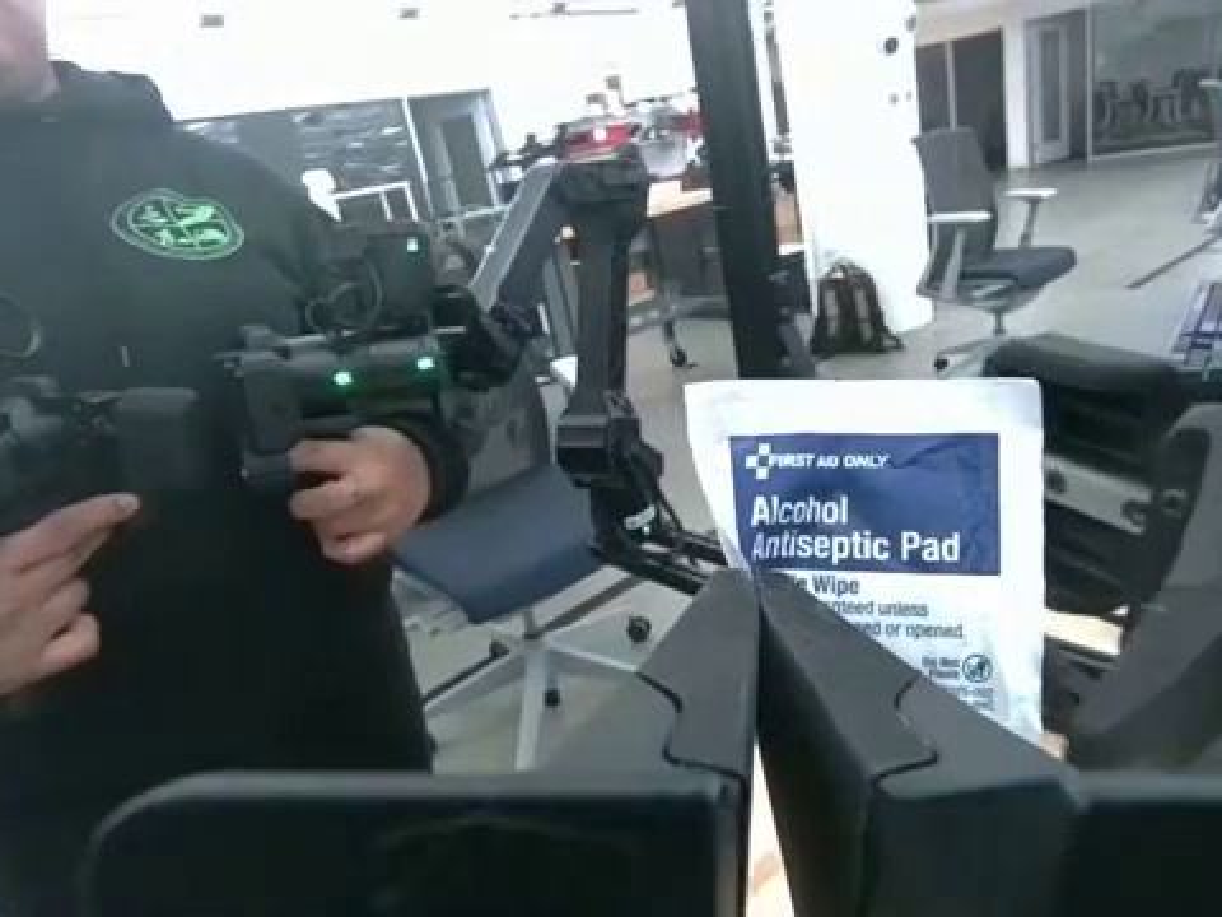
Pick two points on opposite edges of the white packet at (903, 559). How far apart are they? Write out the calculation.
Physical size ~ 4.3 cm
Opposite edges: (728, 561), (1041, 558)
Size in pixels = sqrt((1041 - 728)**2 + (561 - 558)**2) = 313 px
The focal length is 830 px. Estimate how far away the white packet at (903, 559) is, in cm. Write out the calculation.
Distance from the camera = focal length * physical size / size in pixels = 830 * 4.3 / 313 = 11.4 cm
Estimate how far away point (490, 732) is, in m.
1.865
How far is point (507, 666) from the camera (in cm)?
198.1
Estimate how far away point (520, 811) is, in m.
0.035
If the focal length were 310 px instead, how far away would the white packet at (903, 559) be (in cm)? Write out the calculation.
Distance from the camera = focal length * physical size / size in pixels = 310 * 4.3 / 313 = 4.3 cm
